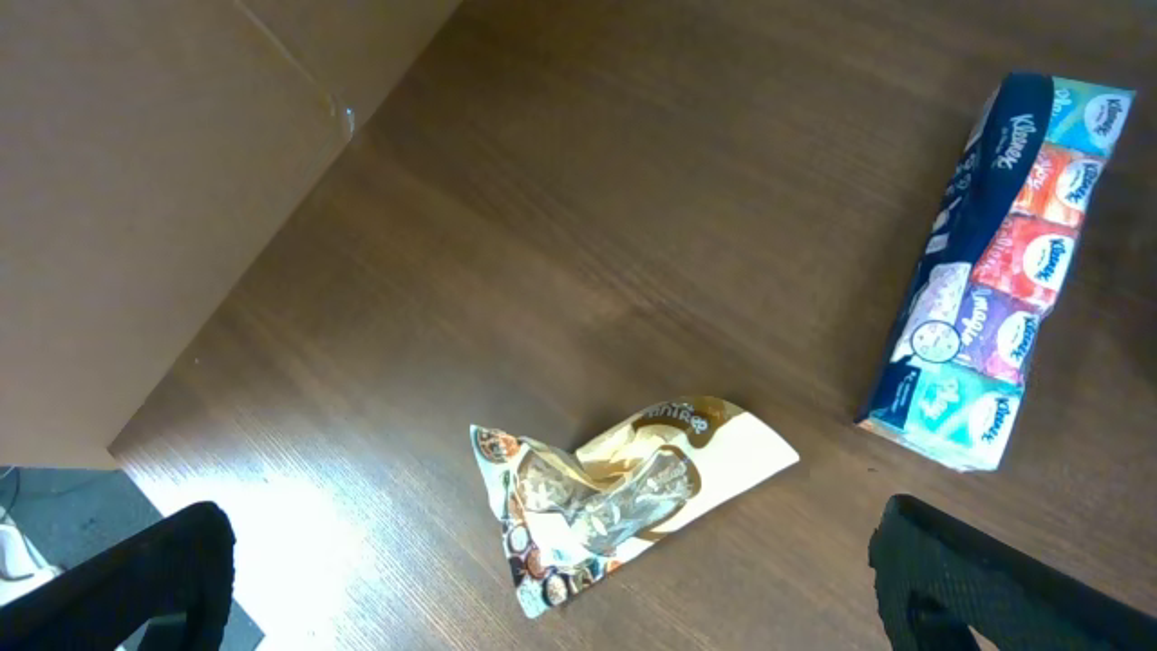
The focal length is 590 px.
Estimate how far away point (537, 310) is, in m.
0.492
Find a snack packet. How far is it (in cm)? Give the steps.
Location: (588, 505)
Edge pixels: (500, 522), (783, 439)
Apparent span = √((783 - 500)² + (522 - 439)²) = 295 px
Real span ≈ 20.0 cm
Distance = focal length × real span / apparent span = 590 × 20.0 / 295 = 40.0 cm
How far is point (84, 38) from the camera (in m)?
0.374
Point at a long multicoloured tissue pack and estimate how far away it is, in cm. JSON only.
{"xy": [942, 407], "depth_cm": 35.1}
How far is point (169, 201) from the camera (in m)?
0.472
